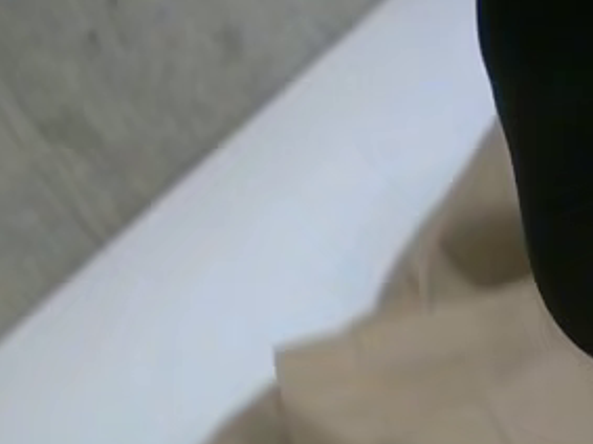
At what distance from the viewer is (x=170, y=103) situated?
0.757m

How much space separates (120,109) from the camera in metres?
0.729

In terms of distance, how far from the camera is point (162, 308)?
552 mm

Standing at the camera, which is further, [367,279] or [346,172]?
[346,172]

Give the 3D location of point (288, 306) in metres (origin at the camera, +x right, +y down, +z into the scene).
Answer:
(-0.006, 0.048, 0.466)

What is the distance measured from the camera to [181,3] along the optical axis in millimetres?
754

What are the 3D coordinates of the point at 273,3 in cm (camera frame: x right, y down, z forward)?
(-2.5, -21.1, 81.0)

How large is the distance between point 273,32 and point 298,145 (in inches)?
7.71

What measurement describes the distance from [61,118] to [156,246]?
14.8 cm

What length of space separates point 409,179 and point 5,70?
0.360 metres

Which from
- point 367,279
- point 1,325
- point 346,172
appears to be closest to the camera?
point 367,279

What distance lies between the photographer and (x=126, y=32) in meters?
0.727

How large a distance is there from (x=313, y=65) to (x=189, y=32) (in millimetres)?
134

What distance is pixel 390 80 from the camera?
66.8cm

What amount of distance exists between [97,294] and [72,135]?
0.503 feet

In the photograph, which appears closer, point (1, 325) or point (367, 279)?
point (367, 279)

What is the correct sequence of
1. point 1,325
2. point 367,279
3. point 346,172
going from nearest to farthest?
point 367,279, point 346,172, point 1,325

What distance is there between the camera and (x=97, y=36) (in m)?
0.712

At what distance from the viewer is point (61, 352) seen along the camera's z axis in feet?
1.915

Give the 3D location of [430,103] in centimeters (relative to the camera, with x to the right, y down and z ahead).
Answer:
(8.9, -8.1, 59.1)

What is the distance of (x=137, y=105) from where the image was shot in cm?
73.8

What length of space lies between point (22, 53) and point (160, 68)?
5.12 inches
